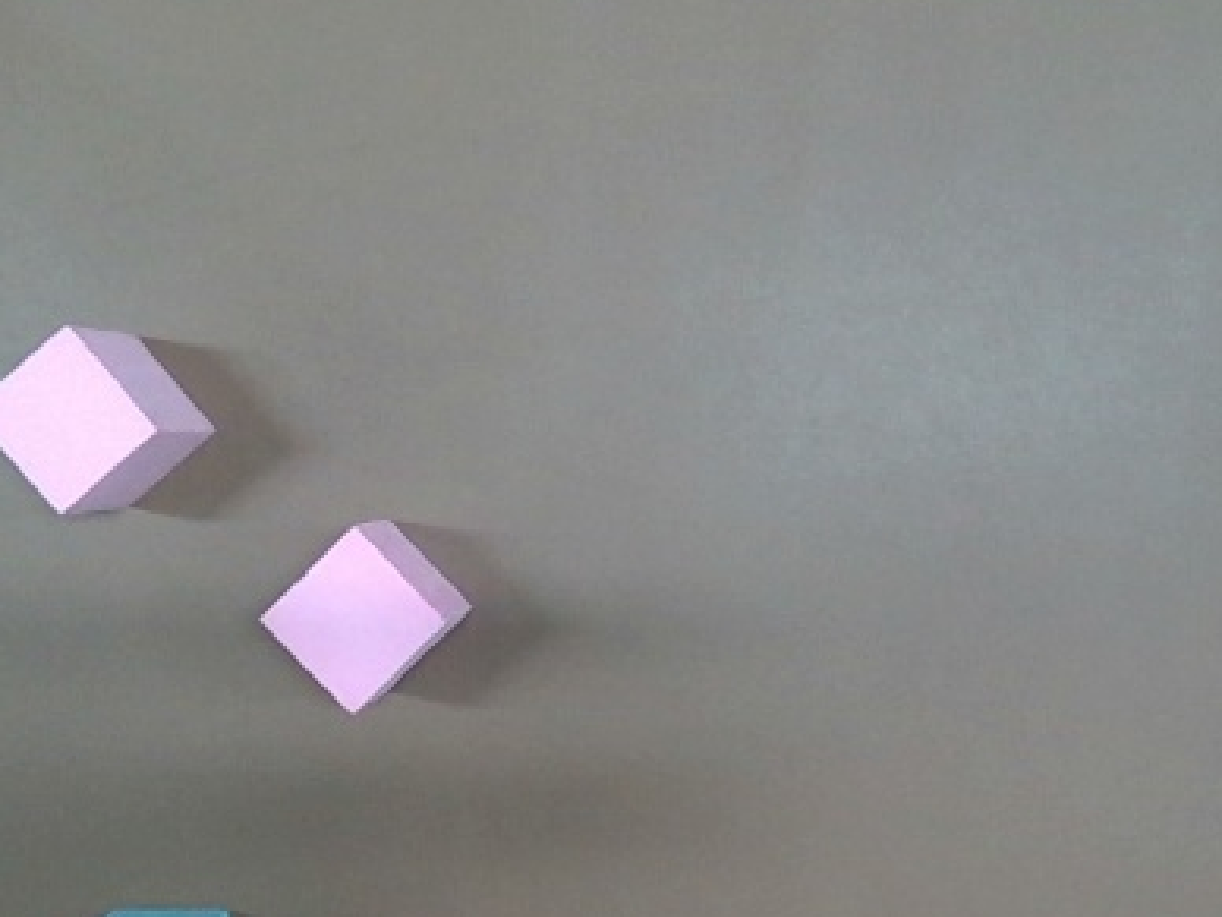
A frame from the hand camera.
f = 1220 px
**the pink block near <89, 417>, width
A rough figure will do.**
about 77 mm

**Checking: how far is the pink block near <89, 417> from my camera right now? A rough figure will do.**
about 524 mm

